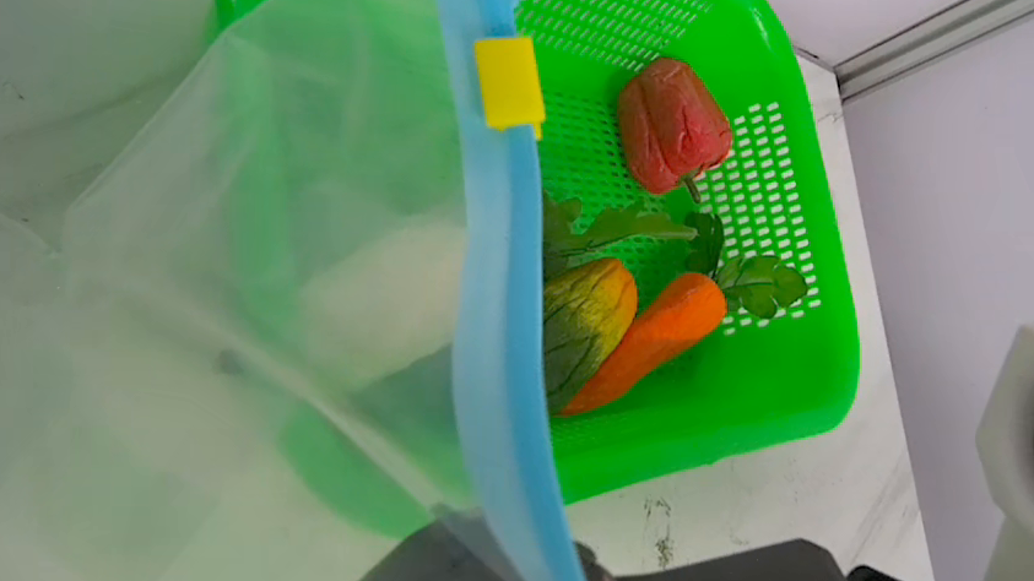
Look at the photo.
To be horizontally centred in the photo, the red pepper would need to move left.
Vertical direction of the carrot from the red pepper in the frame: down
